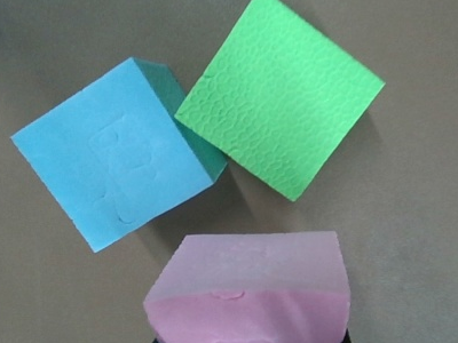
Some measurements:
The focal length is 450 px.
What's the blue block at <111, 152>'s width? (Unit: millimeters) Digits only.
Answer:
60
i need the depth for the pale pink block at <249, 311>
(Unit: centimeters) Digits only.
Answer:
13.1
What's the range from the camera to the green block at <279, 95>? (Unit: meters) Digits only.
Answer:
0.173
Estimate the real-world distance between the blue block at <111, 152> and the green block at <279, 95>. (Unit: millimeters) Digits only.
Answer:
73
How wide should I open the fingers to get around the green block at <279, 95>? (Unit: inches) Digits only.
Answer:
2.3
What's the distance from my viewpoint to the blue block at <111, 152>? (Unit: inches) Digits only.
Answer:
7.1
